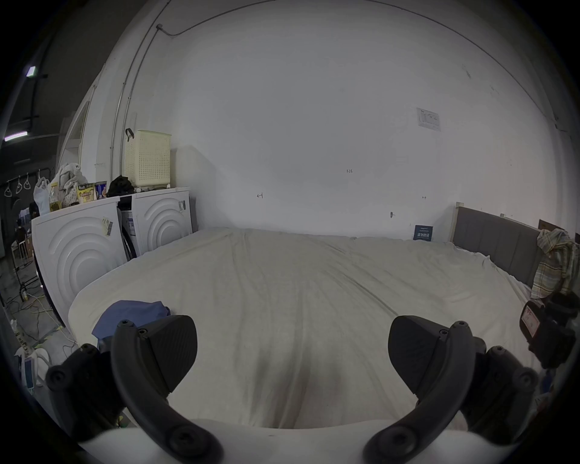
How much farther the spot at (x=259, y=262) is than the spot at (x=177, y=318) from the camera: sixty-five centimetres.
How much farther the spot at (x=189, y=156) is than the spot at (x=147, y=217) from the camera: forty-five centimetres.
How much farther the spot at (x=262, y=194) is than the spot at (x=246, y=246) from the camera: thirty-six centimetres.
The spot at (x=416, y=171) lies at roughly ninety-nine centimetres from the camera.
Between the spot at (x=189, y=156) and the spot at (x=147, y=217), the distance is seventy-four centimetres.
